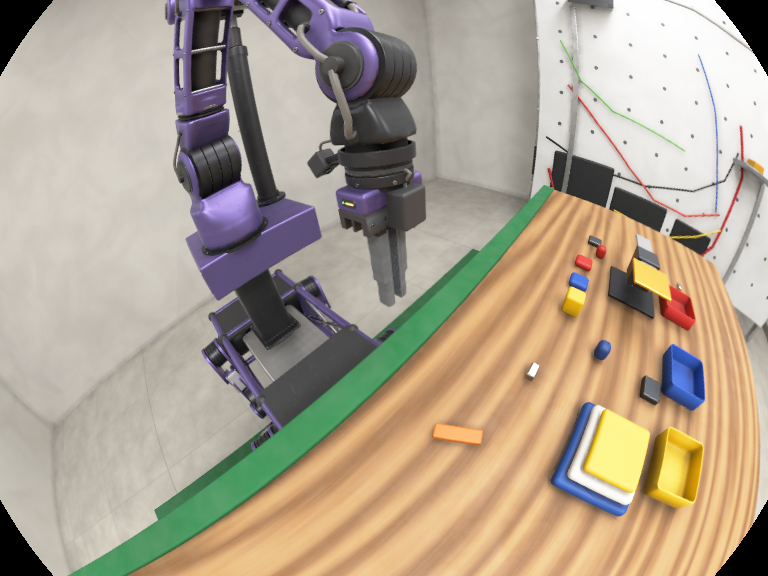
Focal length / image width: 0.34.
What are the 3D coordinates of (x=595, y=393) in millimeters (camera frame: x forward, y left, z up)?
(284, -317, -158)

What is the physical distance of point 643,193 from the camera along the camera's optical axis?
3.804 ft

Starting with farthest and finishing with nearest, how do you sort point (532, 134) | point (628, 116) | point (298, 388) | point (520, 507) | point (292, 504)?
point (532, 134) → point (628, 116) → point (298, 388) → point (292, 504) → point (520, 507)

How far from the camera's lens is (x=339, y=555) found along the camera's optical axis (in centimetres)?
18.0

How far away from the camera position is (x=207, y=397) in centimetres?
111.7

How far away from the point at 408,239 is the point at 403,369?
1.807 metres

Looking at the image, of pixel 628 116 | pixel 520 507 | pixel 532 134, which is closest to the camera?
pixel 520 507

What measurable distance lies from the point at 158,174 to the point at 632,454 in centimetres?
218.1

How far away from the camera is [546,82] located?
4.100 feet

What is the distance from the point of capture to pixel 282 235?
50.0 cm

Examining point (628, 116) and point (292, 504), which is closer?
point (292, 504)

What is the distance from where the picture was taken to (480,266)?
52.2 centimetres

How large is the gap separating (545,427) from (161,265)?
210.5 cm

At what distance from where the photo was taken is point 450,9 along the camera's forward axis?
169.0 cm

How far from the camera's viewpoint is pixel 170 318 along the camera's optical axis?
1.542 metres

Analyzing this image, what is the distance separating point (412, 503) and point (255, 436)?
104.3 cm

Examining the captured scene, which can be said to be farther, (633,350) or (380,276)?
(633,350)

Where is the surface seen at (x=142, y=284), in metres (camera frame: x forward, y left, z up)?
(1.295, 1.679, 0.024)

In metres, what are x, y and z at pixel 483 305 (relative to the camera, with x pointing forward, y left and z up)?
(0.454, -0.180, -0.032)

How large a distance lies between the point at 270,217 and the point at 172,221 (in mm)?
1465

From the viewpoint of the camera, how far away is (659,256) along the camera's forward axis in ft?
1.652

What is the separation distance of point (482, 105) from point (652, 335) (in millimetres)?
2962

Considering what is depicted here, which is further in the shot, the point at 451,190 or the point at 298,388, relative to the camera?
the point at 451,190
